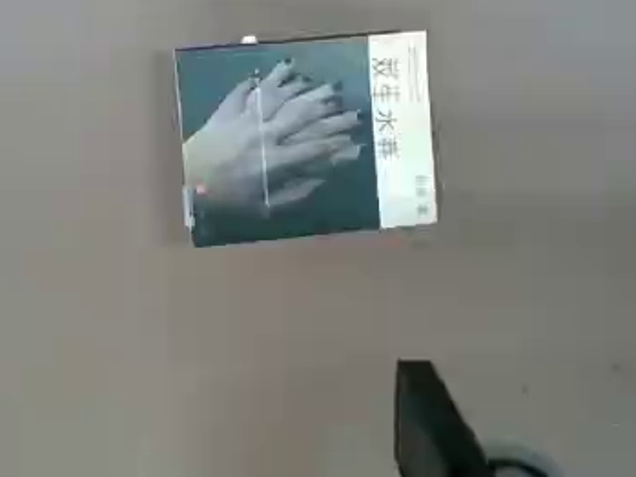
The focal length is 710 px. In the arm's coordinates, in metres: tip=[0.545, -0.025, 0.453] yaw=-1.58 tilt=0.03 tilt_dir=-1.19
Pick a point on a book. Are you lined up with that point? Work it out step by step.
Book: at (305, 131)
Spot straight below the gripper: (212, 143)
Gap right in the image ≈ 0.077 m
Gap up in the image ≈ 0.009 m
Image right, in the arm's axes = (cos(yaw), sin(yaw)) = (cos(-1.58), sin(-1.58)) = (-0.009, -1.000)
Image up, in the arm's axes = (-sin(yaw), cos(yaw)) = (1.000, -0.009)
Move = gap right * image right + gap up * image up = 0.077 * (-0.009, -1.000) + 0.009 * (1.000, -0.009) = (0.008, -0.077) m
Goal = tip + move = (0.545, -0.025) + (0.008, -0.077) = (0.553, -0.102) m
Distance to move = sqrt(0.008^2 + (-0.077)^2) = 0.077 m
Lined up (within 0.02 m)? 0.077 >= 0.02, so no
